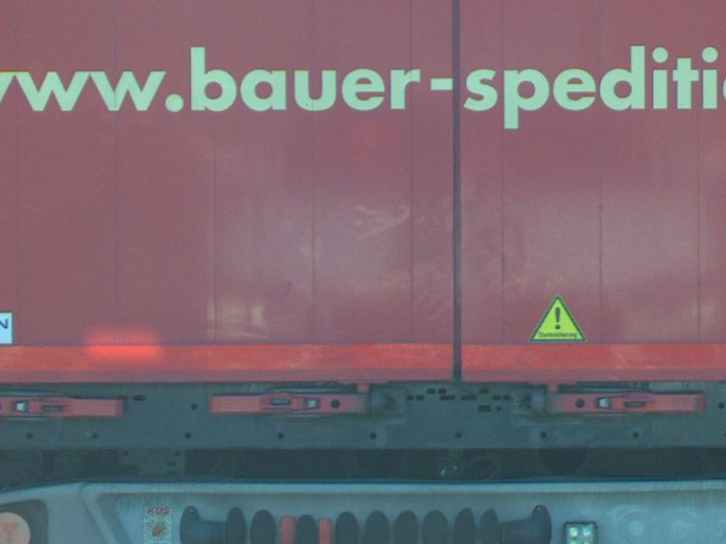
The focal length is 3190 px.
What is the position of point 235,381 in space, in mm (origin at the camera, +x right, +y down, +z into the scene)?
(-257, 219, 6492)

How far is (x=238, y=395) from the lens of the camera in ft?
21.7

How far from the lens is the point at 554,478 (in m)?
8.66

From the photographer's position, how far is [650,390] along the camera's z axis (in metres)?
6.44

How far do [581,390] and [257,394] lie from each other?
0.67 m

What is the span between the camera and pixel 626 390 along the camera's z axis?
6.44 m

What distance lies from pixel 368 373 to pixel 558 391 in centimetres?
39

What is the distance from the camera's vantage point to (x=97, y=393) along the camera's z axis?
6545 mm

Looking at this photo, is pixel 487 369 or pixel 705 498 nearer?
pixel 487 369

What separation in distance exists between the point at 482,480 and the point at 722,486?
103 centimetres

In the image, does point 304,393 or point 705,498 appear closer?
point 304,393

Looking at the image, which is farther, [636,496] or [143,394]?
[636,496]

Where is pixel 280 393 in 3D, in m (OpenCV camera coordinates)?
(-0.17, 0.25, 6.57)

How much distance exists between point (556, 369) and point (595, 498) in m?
2.25

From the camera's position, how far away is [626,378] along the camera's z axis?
6.45 meters

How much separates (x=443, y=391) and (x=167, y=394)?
567mm

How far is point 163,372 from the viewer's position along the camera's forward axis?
6.48 metres

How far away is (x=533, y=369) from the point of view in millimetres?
6448

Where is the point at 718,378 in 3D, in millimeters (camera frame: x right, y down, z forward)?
(717, 215, 6438)

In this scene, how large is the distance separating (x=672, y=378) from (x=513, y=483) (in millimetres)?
2913

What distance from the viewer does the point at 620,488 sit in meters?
8.68
